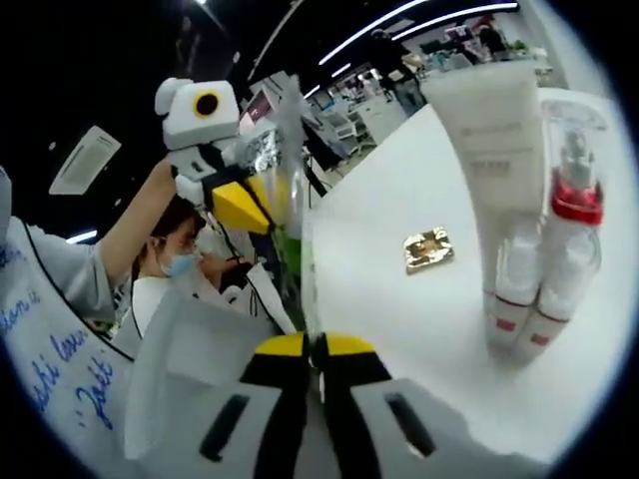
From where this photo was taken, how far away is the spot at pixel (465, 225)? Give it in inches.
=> Close to 8.8 inches.
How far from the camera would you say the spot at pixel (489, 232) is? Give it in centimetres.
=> Depth: 9.3 centimetres.
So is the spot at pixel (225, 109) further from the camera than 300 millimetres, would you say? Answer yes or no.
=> No.
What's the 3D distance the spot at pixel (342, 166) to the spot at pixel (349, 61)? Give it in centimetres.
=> The distance is about 290.4 centimetres.
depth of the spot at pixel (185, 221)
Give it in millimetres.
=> The camera is 460 millimetres from the spot at pixel (185, 221).
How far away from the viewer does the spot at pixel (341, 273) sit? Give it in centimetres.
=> Looks like 30.5 centimetres.
